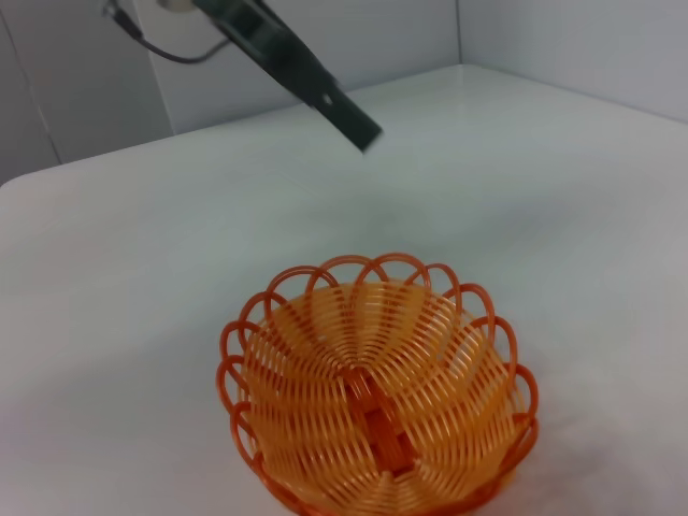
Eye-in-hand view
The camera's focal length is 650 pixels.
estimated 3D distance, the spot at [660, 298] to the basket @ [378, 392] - 16.3cm
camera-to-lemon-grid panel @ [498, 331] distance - no lemon-grid panel visible
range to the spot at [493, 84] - 77.2cm
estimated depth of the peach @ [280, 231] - peach not visible
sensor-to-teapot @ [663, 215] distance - can't see any teapot
